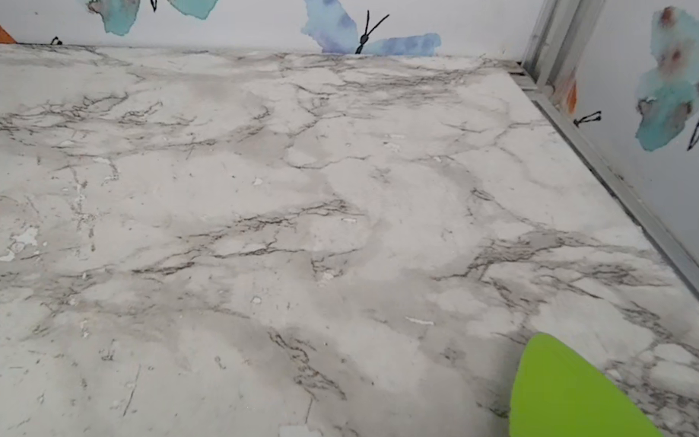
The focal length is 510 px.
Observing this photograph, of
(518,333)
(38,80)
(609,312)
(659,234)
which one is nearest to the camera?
(518,333)

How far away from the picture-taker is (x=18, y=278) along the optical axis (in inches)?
8.74

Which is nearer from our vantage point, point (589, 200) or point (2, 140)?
point (2, 140)

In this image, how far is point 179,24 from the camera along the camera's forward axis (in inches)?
17.04

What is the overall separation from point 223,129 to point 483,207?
0.170 m

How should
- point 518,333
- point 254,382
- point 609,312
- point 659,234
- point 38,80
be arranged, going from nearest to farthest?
point 254,382, point 518,333, point 609,312, point 38,80, point 659,234

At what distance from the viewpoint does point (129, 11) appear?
41.5 cm

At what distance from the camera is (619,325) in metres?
0.273

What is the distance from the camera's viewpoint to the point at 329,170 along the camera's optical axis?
323 millimetres

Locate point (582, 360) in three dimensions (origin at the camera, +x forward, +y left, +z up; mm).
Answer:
(233, -93, -54)

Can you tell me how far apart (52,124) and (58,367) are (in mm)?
177

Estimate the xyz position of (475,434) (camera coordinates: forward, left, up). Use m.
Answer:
(0.217, -0.047, -0.079)

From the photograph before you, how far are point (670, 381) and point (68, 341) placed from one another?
0.264m

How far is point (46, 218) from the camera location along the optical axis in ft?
0.821

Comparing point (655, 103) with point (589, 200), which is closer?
point (589, 200)

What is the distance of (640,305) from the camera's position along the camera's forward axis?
28.6 cm

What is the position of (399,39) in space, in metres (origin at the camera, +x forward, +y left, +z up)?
(0.485, -0.043, 0.156)

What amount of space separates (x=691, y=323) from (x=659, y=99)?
0.641 feet

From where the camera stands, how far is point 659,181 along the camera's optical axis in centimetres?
41.8

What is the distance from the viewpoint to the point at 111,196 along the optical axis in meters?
0.272

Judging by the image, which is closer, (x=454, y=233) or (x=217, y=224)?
(x=217, y=224)

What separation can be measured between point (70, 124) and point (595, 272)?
1.056 feet

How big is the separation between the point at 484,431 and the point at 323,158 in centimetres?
17.5
